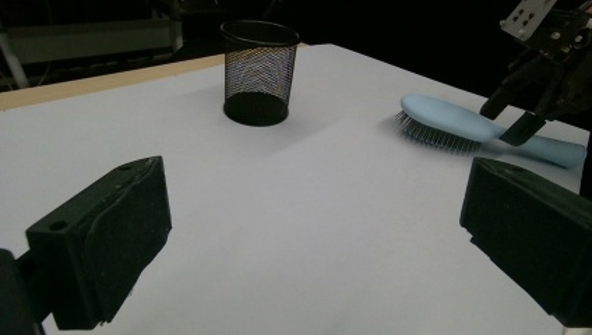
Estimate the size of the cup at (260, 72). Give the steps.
Physical size ~ 12.8 cm
Endpoints: (260, 21), (260, 126)
Apparent size = 126 - 21 = 105 px
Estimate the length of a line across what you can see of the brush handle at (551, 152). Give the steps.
Physical size ~ 2.8 cm
Endpoints: (549, 161), (555, 139)
Apparent size = sqrt((555 - 549)**2 + (161 - 139)**2) = 23 px
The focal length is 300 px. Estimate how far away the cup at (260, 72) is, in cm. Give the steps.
Depth = focal length * physical size / apparent size = 300 * 12.8 / 105 = 36.6 cm
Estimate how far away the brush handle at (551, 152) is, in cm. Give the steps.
Depth = focal length * physical size / apparent size = 300 * 2.8 / 23 = 36.5 cm
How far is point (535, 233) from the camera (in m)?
0.07
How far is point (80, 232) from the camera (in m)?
0.06
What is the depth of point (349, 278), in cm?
21.3
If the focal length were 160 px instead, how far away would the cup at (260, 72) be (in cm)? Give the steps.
Depth = focal length * physical size / apparent size = 160 * 12.8 / 105 = 19.5 cm
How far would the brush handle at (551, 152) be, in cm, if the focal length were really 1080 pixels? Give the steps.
Depth = focal length * physical size / apparent size = 1080 * 2.8 / 23 = 131.5 cm
